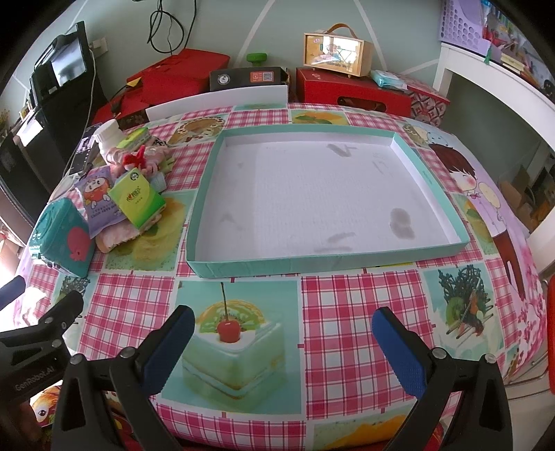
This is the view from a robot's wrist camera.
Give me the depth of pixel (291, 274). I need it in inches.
7.4 inches.
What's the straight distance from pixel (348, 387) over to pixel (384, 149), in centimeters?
33.9 centimeters.
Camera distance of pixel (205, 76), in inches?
15.5 inches.
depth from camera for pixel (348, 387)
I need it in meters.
0.130 meters.
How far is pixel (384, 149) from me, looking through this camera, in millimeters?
300 millimeters.
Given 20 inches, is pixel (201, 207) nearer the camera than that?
Yes.
